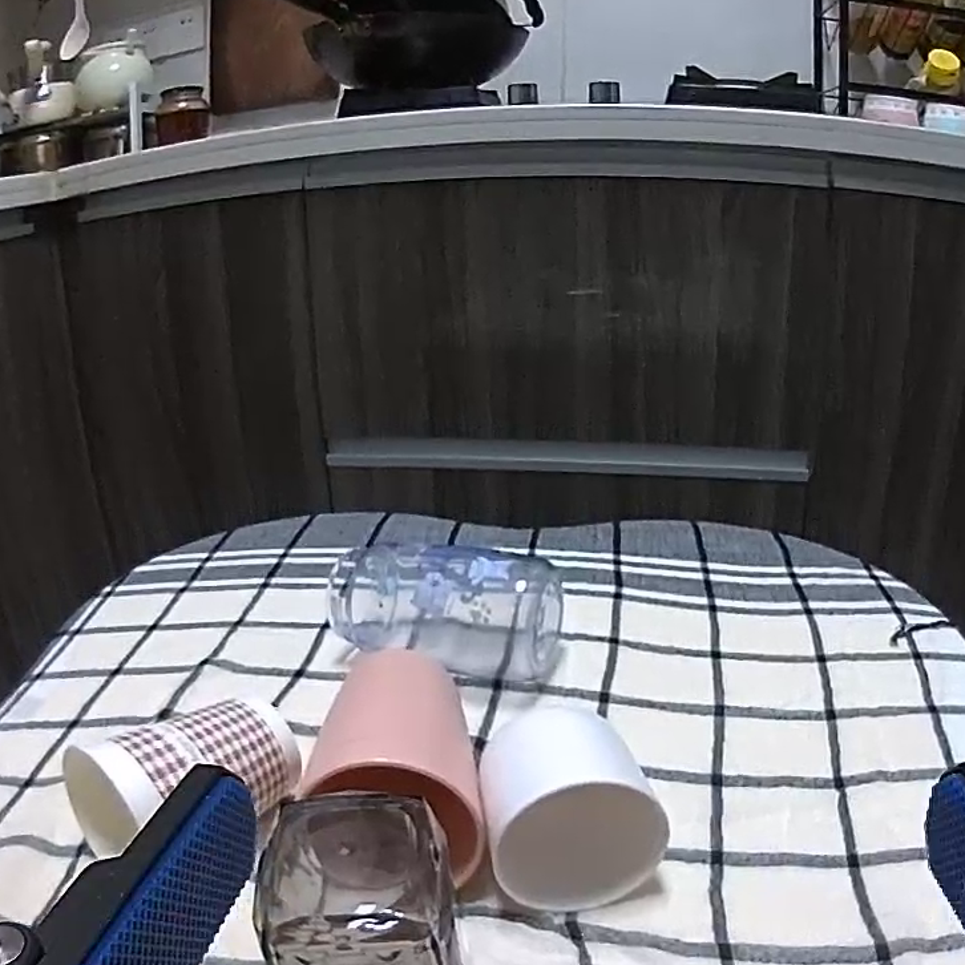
So that the arms' paths don't cross, which object should the left-hand arm in the image handle, the patterned paper cup at x=116, y=778 or the white cup at x=574, y=815? Answer: the patterned paper cup
If this image were rotated 180 degrees, on which side of the pink cup at x=396, y=730 would the white cup at x=574, y=815 be, left or right? Answer: left
If the patterned paper cup at x=116, y=778 started tipping sideways toward the pink cup at x=396, y=730, which side of the patterned paper cup at x=116, y=778, left or right as the camera sees it, would need a brace? Answer: right
